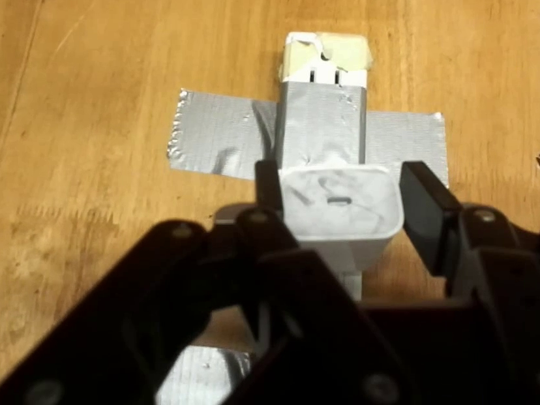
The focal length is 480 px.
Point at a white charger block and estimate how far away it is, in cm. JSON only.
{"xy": [344, 207], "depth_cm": 16.1}
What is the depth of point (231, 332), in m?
0.238
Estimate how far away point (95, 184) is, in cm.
26.3
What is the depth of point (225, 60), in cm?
28.2
